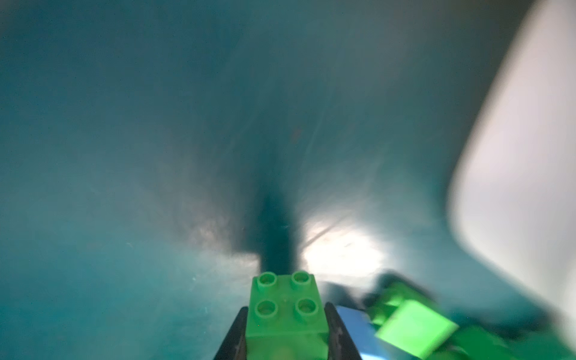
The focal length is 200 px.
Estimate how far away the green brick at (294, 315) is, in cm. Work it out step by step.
Physical size ≈ 3.2 cm
Edges: (248, 315), (325, 315)
Size in the image = 325 - 248 = 77 px
Depth = focal length * physical size / size in the image = 200 * 3.2 / 77 = 8.3 cm
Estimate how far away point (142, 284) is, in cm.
12.6
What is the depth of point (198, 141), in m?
0.103
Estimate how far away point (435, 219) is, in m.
0.122
